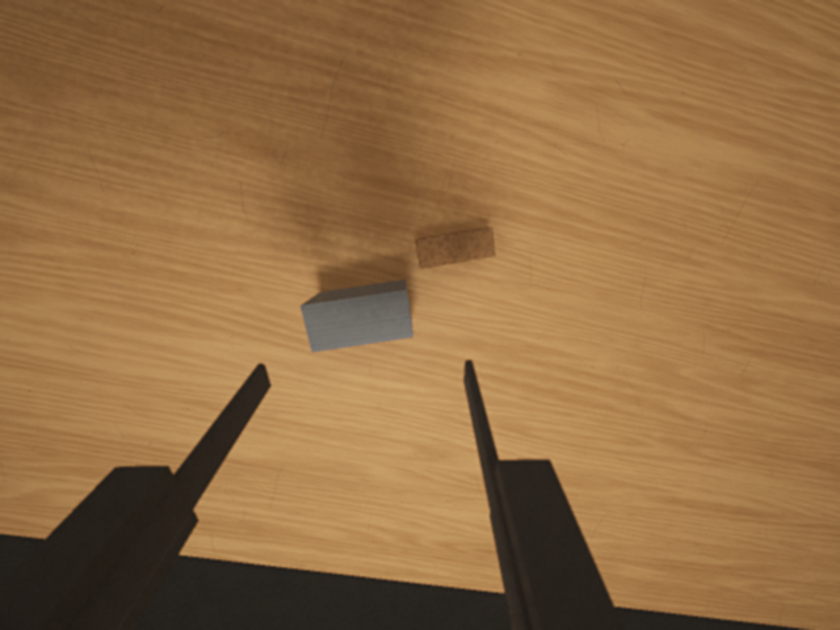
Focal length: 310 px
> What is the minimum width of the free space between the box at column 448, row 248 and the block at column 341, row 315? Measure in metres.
0.014
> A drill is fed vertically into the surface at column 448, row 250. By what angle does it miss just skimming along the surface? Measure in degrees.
90
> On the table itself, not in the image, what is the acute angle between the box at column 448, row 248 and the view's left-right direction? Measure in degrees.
9
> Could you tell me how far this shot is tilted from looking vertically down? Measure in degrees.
15
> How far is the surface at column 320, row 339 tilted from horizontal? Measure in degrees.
0
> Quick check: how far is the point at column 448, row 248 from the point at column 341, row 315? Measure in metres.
0.086
